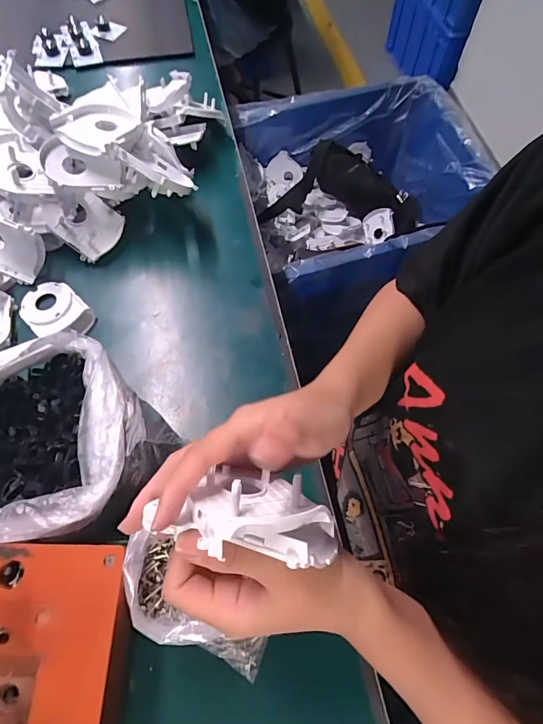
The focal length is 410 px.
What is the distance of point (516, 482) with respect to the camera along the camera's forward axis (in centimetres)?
22.4

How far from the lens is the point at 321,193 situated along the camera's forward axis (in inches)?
35.28

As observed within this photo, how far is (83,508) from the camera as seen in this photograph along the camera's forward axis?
0.317 meters

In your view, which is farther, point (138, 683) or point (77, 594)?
point (138, 683)

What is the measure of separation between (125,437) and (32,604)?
0.131 m

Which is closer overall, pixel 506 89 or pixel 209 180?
pixel 209 180

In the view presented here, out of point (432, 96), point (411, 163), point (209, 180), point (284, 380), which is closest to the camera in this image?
point (284, 380)

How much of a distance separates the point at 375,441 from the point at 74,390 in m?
0.290

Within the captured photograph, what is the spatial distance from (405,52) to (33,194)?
4.977 feet

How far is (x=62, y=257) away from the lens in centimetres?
47.6

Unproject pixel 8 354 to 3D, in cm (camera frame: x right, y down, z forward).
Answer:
(-24.2, -0.7, 37.5)

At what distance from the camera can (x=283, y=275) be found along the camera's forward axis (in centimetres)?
66.8

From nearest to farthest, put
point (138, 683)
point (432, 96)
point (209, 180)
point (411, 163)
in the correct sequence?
point (138, 683), point (209, 180), point (432, 96), point (411, 163)

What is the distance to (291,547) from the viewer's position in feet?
0.646

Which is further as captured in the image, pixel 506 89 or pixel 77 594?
pixel 506 89

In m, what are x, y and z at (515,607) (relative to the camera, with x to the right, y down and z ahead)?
(0.123, 0.124, 0.206)

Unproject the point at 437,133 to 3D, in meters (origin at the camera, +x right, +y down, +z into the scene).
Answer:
(0.319, -0.440, 0.786)

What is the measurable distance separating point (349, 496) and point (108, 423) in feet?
0.785

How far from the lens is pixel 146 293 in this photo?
0.469 m

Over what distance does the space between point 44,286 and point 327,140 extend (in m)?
0.639

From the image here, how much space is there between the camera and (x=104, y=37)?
653 mm

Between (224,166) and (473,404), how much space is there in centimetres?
45.6

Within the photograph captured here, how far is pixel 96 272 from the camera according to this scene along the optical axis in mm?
476
